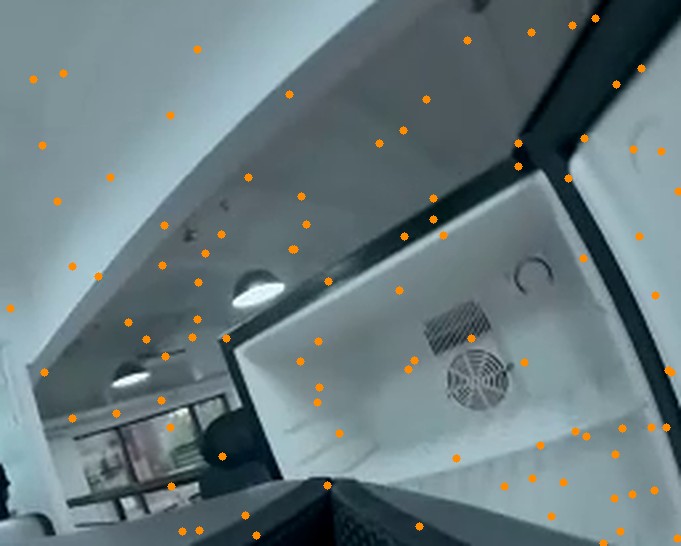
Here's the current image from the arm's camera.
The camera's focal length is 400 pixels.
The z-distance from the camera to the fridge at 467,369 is 50.3 centimeters.
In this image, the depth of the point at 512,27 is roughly 262.8 centimeters.
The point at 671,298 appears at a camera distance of 17.0 centimeters.
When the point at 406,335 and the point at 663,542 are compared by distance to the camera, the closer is the point at 663,542.
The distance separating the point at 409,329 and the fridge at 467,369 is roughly 9.9 centimeters.
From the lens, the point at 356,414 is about 55.2 centimeters away.
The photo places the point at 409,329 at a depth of 55.7 centimeters.
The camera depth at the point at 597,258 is 21.9 centimeters.
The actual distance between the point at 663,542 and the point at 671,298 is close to 37.1 centimeters.
